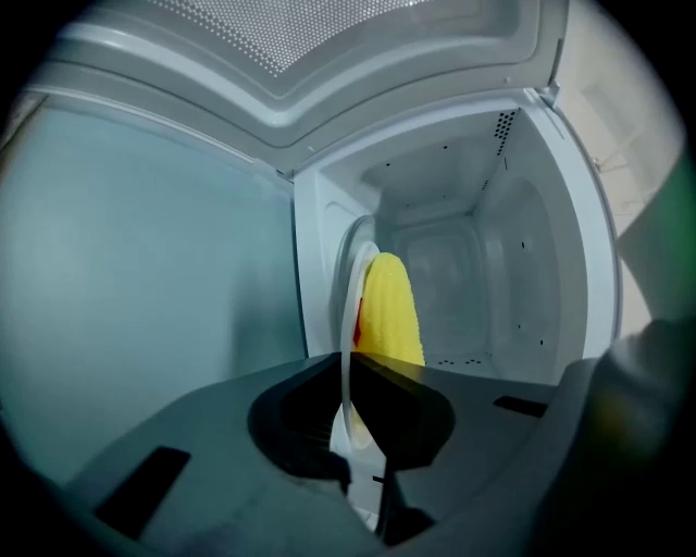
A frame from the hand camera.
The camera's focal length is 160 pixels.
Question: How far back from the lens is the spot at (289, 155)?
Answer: ~11.5 cm

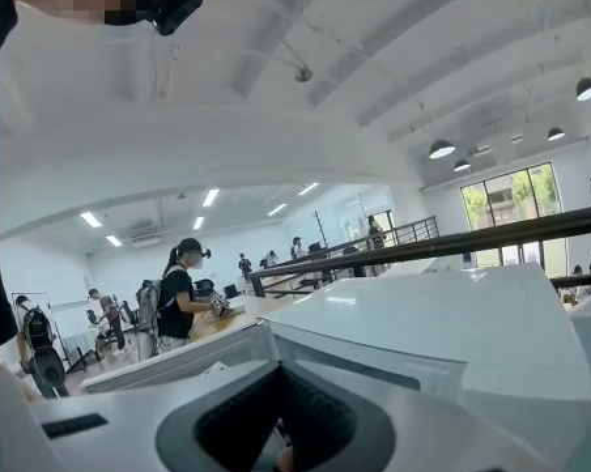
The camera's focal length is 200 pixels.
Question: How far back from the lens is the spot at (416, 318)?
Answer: ~20.5 cm

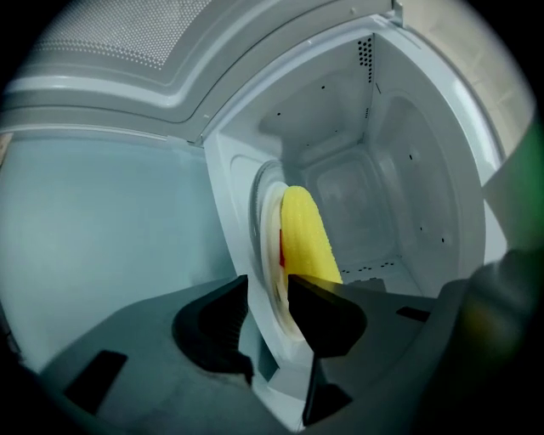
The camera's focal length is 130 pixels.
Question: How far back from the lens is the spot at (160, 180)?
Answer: ~10.0 cm

